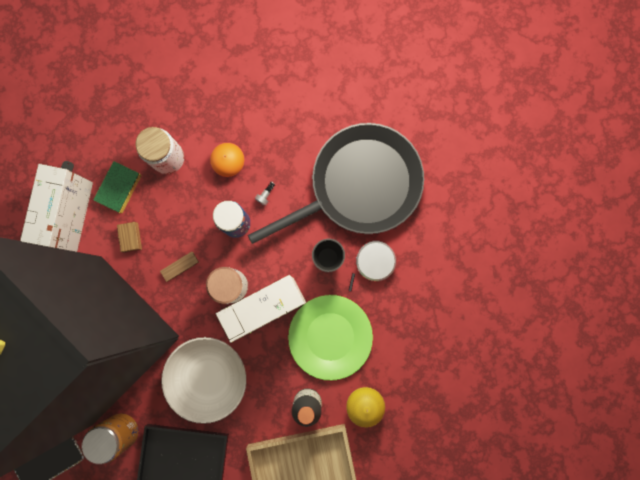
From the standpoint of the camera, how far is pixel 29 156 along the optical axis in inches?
59.54

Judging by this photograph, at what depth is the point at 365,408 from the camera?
1.39 meters

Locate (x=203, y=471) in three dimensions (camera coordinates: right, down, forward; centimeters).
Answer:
(-24.8, 49.4, 145.2)

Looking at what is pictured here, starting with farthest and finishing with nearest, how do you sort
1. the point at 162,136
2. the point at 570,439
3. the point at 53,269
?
the point at 570,439 > the point at 162,136 > the point at 53,269

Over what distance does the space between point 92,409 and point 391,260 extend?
66.5 cm

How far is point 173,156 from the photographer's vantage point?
141.5cm

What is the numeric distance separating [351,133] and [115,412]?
31.09 inches

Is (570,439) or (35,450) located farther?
(570,439)

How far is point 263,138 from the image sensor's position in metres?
1.52

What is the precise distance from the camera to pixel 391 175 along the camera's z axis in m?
1.50

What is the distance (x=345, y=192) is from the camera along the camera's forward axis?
1501 millimetres

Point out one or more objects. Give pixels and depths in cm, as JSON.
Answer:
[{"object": "phone", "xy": [51, 462], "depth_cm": 144.9}, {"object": "pan", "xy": [362, 181], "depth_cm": 150.4}]

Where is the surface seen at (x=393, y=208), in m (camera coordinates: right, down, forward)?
(0.162, -0.069, 1.498)

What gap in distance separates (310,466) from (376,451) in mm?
145

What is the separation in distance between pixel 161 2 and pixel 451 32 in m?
0.66

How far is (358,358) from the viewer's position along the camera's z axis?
1463mm

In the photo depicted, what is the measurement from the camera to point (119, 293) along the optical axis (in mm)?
1347

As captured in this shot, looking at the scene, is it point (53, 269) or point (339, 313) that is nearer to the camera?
point (53, 269)
